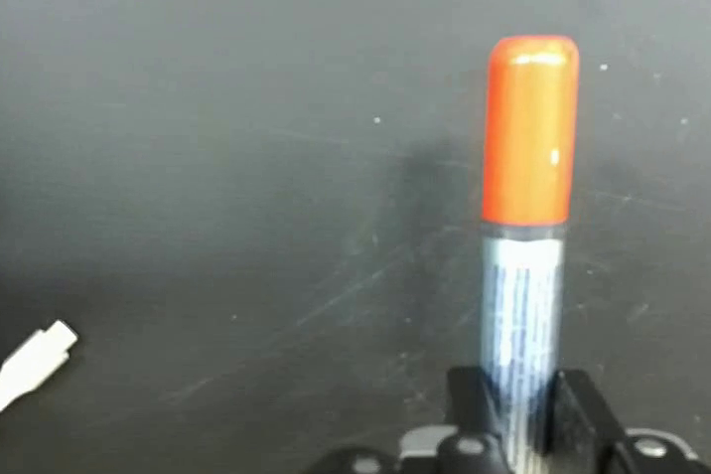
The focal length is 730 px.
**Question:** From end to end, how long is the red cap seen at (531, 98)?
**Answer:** Roughly 3.7cm.

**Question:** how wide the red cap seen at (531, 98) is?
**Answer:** Roughly 1.8cm.

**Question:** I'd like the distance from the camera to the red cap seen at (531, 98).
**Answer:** Roughly 14.5cm.

